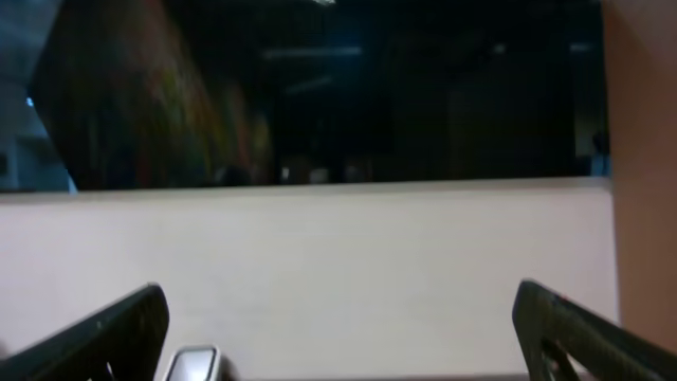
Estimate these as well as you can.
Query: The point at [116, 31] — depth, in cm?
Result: 61.6 centimeters.
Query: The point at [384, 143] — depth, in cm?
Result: 63.4 centimeters.
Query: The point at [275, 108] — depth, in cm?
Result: 63.0 centimeters.
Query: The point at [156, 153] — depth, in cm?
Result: 64.2 centimeters.
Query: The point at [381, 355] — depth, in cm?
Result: 67.5 centimeters.
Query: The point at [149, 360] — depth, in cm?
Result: 8.4 centimeters.
